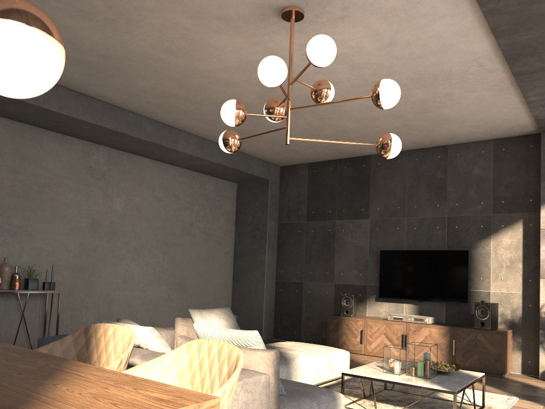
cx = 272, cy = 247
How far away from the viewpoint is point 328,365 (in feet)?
15.2

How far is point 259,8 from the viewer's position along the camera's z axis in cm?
346

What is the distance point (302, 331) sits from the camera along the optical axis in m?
7.86

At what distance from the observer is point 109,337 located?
86.2 inches

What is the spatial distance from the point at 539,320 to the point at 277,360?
14.6 ft

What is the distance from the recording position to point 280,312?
815 centimetres

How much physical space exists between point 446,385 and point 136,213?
15.9ft

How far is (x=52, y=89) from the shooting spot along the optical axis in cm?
502

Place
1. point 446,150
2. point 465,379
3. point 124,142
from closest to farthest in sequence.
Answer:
point 465,379 < point 124,142 < point 446,150

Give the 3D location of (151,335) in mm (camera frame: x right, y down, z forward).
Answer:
(-776, 564, 3026)

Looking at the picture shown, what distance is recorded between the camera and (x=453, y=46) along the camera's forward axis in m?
3.90

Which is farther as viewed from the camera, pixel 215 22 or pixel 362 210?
pixel 362 210

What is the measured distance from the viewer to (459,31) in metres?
3.66

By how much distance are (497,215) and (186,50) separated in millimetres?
4453

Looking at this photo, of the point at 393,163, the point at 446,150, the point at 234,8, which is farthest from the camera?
the point at 393,163

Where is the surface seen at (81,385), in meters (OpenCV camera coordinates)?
(-0.53, 0.38, 1.29)

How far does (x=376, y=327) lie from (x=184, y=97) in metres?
3.92

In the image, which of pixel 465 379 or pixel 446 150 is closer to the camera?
pixel 465 379

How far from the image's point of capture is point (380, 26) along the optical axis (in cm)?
364

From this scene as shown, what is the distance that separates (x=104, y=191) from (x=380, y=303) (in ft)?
14.0

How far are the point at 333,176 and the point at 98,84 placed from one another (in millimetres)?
3982

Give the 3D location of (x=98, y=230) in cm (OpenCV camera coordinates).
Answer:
(-233, -23, 628)

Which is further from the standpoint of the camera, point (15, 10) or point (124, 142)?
point (124, 142)
